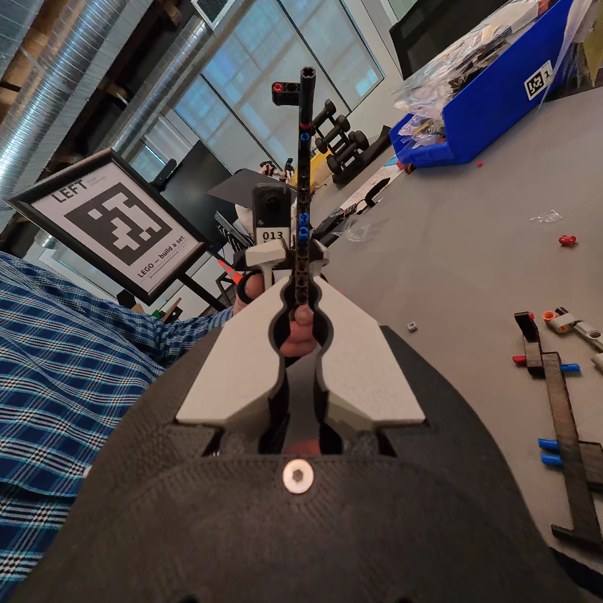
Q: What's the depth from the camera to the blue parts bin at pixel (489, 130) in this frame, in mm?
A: Around 410 mm
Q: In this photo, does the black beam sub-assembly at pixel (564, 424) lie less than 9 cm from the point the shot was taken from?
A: No
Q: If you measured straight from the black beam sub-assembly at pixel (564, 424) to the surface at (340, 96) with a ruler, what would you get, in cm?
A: Around 553.3 cm
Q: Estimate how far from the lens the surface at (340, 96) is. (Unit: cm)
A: Around 432.8 cm
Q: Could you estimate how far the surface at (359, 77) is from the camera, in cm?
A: Around 425.2 cm
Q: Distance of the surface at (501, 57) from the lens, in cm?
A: Around 36.1 cm
